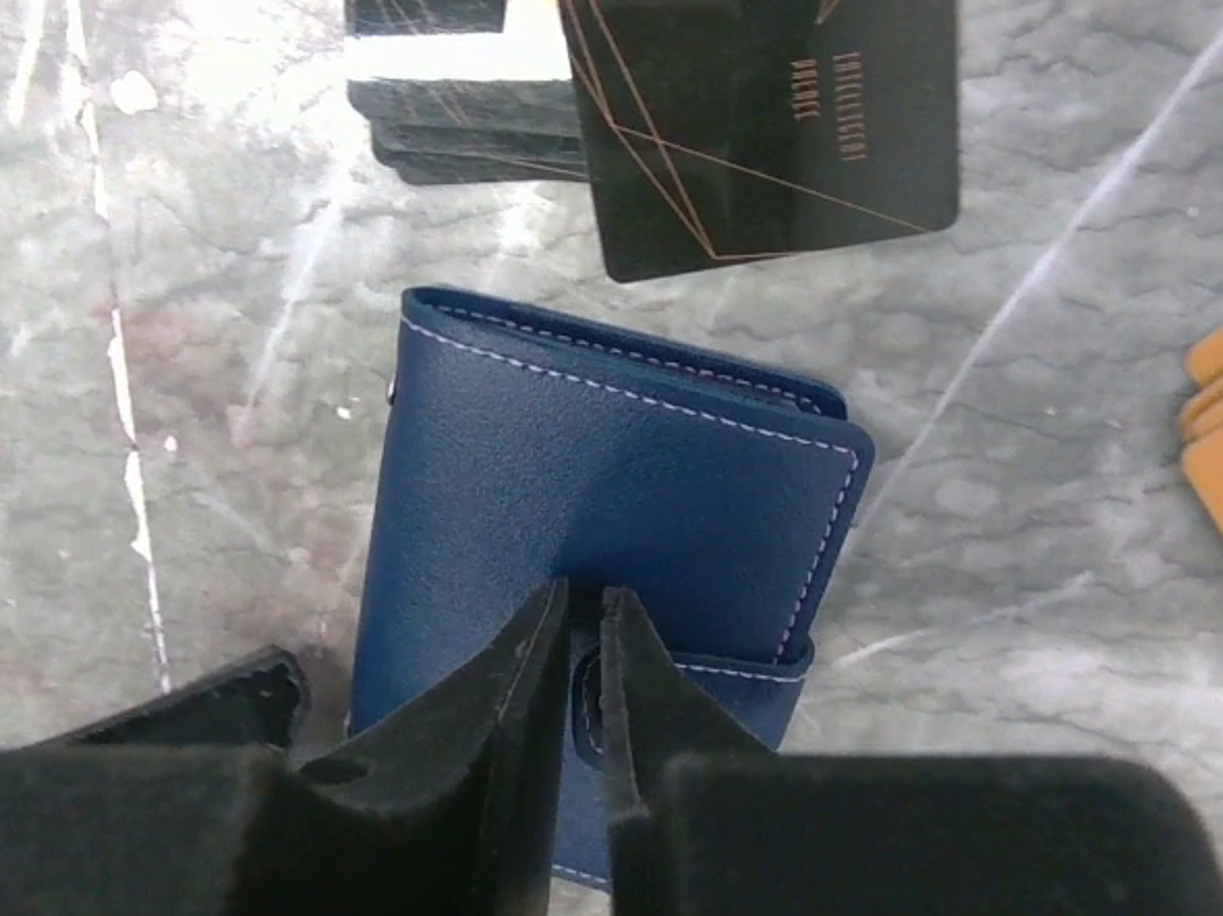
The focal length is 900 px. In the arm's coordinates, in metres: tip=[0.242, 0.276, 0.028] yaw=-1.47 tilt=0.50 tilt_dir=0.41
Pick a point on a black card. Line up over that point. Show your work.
Black card: pixel (763, 104)
Spot straight below the gripper: (603, 556)
Error right in the picture ≈ 0.025 m
Error up in the picture ≈ 0.077 m
Picture right, in the arm's axes = (cos(yaw), sin(yaw)) = (cos(-1.47), sin(-1.47)) = (0.101, -0.995)
Picture up, in the arm's axes = (-sin(yaw), cos(yaw)) = (0.995, 0.101)
Move = error right × picture right + error up × picture up = 0.025 × (0.101, -0.995) + 0.077 × (0.995, 0.101) = (0.079, -0.017) m
Goal = tip + move = (0.242, 0.276) + (0.079, -0.017) = (0.321, 0.259) m
Length of the move = √(0.079² + (-0.017)²) = 0.081 m
Lined up to begin with (within 0.02 m)? 0.081 ≥ 0.02, so no
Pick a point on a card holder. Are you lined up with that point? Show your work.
Card holder: pixel (610, 456)
Spot straight below the gripper: (603, 556)
Error right in the picture ≈ 0.005 m
Error up in the picture ≈ 0.025 m
Picture right, in the arm's axes = (cos(yaw), sin(yaw)) = (cos(-1.47), sin(-1.47)) = (0.101, -0.995)
Picture up, in the arm's axes = (-sin(yaw), cos(yaw)) = (0.995, 0.101)
Move = error right × picture right + error up × picture up = 0.005 × (0.101, -0.995) + 0.025 × (0.995, 0.101) = (0.025, -0.002) m
Goal = tip + move = (0.242, 0.276) + (0.025, -0.002) = (0.267, 0.274) m
Length of the move = √(0.025² + (-0.002)²) = 0.025 m
Lined up (within 0.02 m)? 0.025 ≥ 0.02, so no
